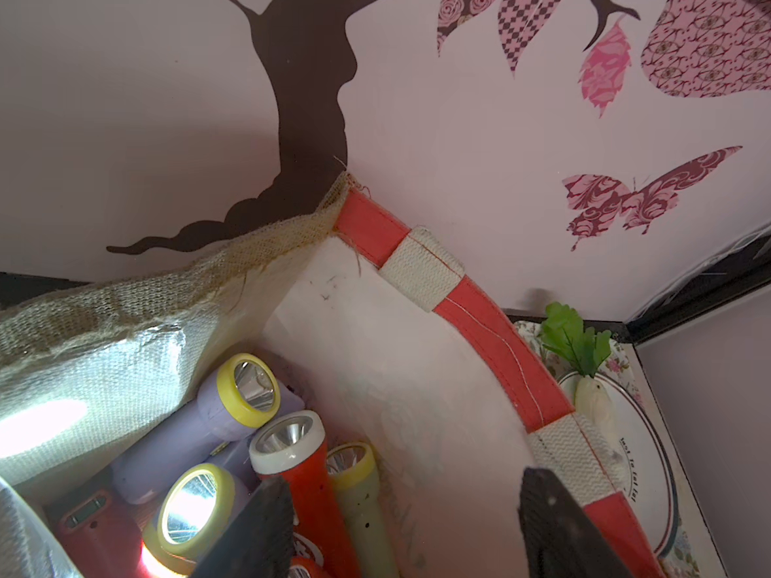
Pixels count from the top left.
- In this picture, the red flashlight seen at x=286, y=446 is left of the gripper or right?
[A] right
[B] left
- B
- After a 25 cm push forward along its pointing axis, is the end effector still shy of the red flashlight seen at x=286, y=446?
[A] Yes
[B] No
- B
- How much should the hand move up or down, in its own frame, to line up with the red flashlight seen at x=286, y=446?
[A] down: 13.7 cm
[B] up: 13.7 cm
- A
